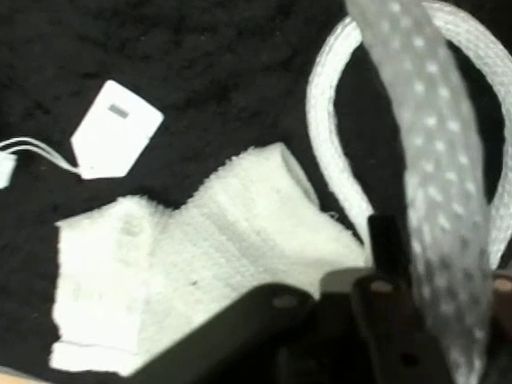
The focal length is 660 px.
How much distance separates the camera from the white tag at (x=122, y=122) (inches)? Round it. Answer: 13 in
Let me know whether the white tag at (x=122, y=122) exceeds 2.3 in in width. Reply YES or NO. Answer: NO
